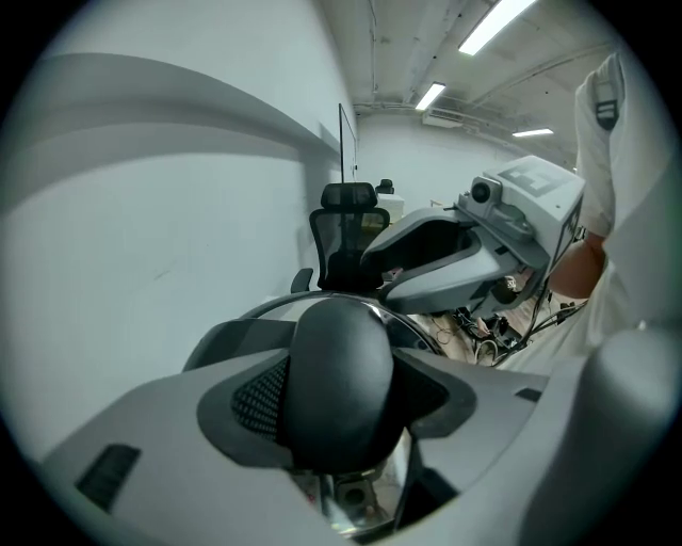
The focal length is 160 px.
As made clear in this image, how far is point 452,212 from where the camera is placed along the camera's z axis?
130 millimetres

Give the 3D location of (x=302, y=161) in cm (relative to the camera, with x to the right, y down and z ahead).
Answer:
(-28.7, -81.1, 104.3)

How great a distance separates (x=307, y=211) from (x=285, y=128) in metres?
0.630

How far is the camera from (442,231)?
0.130 meters

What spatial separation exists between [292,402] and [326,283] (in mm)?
1054

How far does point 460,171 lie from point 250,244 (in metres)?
5.572

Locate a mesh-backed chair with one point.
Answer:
[346, 230]

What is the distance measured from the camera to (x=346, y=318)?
113 millimetres

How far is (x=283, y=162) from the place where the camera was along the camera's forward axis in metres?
0.816

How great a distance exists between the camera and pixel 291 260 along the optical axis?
1.025 m

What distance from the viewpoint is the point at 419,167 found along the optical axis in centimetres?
378.2

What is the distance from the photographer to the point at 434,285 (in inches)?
3.40

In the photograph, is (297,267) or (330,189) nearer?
(330,189)

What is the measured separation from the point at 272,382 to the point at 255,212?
28.83 inches

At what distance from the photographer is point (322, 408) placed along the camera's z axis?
7.4 cm

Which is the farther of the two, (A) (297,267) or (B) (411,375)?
(A) (297,267)

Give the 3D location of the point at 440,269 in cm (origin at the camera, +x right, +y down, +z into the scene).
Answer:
(6.2, -0.1, 9.1)

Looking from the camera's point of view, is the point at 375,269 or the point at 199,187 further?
the point at 199,187
